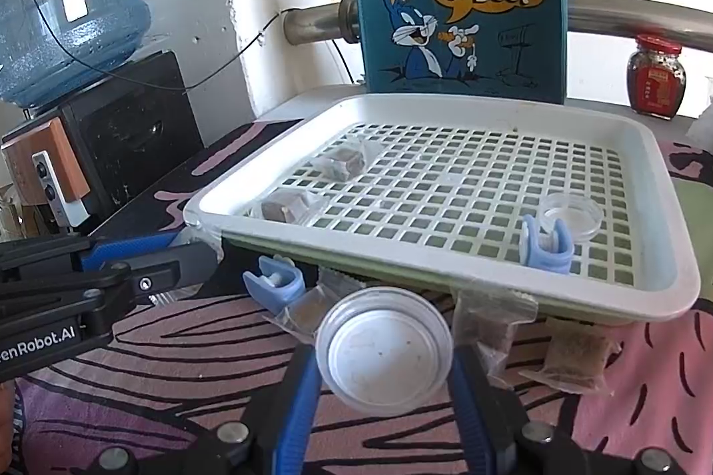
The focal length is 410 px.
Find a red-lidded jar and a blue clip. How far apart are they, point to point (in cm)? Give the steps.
Red-lidded jar: pixel (654, 70), depth ~ 38.2 cm
Blue clip: pixel (280, 287), depth ~ 22.4 cm
Difference in the image plane ~ 45.3 cm
Depth difference = 38.2 - 22.4 = 15.8 cm
Straight-line distance = sqrt(difference in the image plane**2 + depth difference**2) = sqrt(45.3**2 + 15.8**2) = 48.0 cm
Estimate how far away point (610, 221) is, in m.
0.23
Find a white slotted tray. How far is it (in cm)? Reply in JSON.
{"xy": [436, 209], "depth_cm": 26.5}
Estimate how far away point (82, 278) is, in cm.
11.8
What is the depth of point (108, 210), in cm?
42.1
